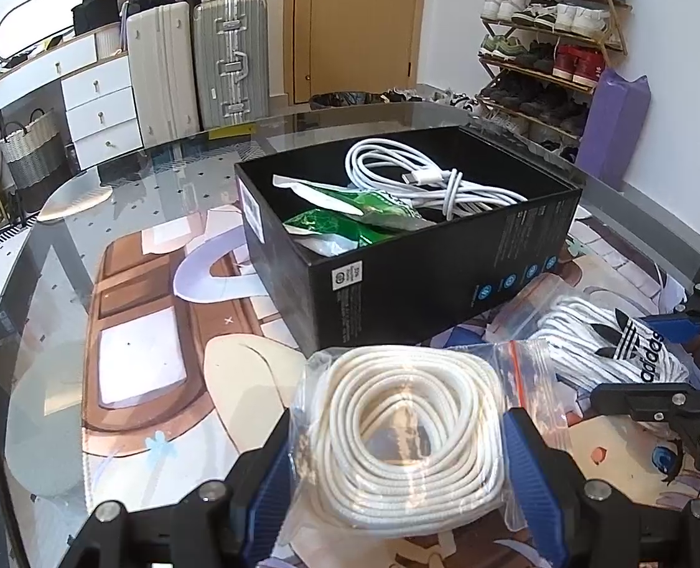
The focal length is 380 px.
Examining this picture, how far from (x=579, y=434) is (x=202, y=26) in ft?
6.19

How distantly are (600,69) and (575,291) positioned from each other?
1.41m

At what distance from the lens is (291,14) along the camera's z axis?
185.5 centimetres

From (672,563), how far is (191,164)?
20.75 inches

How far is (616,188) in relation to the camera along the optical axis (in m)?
1.32

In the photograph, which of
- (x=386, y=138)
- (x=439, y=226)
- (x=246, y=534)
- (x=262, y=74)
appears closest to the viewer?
(x=246, y=534)

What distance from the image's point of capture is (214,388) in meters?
0.18

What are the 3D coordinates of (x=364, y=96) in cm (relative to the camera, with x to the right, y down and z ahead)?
(3.3, -70.3, 130.7)

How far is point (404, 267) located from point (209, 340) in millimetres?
120

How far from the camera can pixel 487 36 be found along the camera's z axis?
1501 mm

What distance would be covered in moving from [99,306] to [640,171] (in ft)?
5.83

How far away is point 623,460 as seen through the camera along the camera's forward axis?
0.14m

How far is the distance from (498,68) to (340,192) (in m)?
2.00

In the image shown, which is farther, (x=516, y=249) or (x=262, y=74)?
(x=262, y=74)

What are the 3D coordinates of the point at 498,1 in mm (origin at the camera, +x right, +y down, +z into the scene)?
(596, -1303, 1283)

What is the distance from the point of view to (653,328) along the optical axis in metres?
0.17

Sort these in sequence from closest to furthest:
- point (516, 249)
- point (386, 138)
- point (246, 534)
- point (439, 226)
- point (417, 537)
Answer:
point (246, 534) → point (417, 537) → point (439, 226) → point (516, 249) → point (386, 138)

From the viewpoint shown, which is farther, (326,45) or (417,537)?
(326,45)

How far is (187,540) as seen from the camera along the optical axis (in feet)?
0.19

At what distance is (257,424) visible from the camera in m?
0.17

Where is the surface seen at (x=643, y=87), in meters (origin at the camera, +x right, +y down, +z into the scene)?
(1.080, -0.806, 1.008)

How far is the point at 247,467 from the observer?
8.4cm
